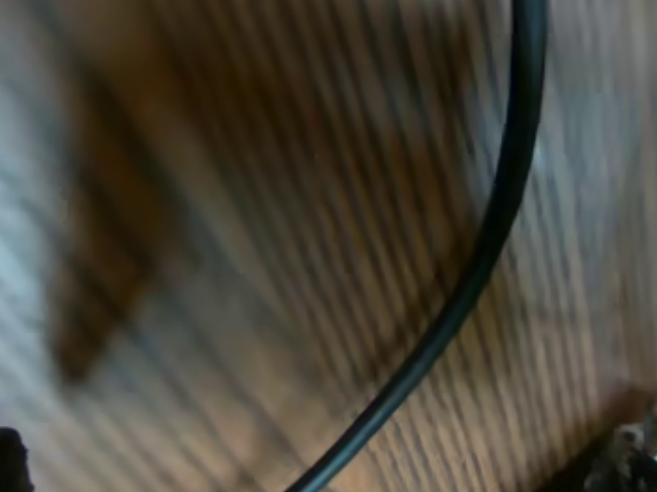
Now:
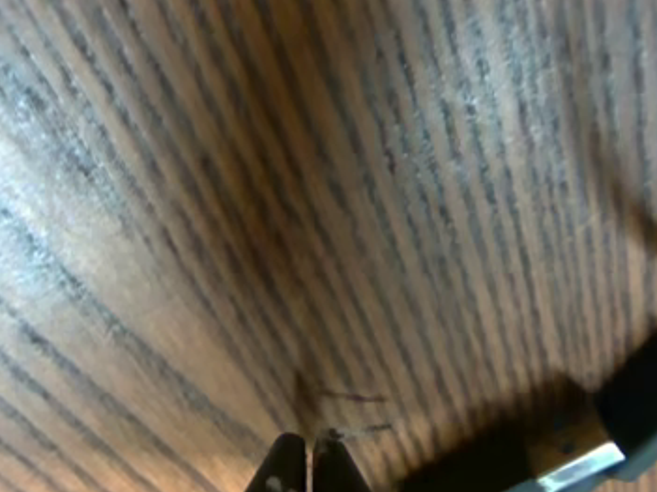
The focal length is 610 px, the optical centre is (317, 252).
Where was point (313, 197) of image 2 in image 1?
[457, 391]
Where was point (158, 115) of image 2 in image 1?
[369, 346]
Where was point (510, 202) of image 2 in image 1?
[585, 393]
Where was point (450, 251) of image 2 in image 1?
[542, 423]
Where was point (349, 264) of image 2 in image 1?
[474, 431]
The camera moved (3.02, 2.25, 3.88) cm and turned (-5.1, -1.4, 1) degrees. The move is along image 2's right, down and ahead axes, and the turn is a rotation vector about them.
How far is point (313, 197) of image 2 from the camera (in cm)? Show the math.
Match in image 1: (457, 391)
Lens distortion: small
Without the rotation = (457, 391) rotated by (5.1, 1.4, -1) degrees = (472, 333)
Parallax in x = 472 − 313 = 159 px
Pixels from centre = 472 − 317 = 155 px
Depth = (focal length × move right − pixels from centre × move ahead) ÷ parallax = (610 × 3.02 − 155 × 3.88) ÷ 159 = (1842.2 − 601.4) ÷ 159 = 1240.8 ÷ 159 = 7.8 cm
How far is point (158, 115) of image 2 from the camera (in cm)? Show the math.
Match in image 1: (369, 346)
Lens distortion: small
Without the rotation = (369, 346) rotated by (5.1, 1.4, -1) degrees = (385, 290)
Parallax in x = 385 − 158 = 227 px
Pixels from centre = 385 − 317 = 68 px
Depth = (focal length × move right − pixels from centre × move ahead) ÷ parallax = (610 × 3.02 − 68 × 3.88) ÷ 227 = (1842.2 − 263.84) ÷ 227 = 1578.36 ÷ 227 = 7.0 cm
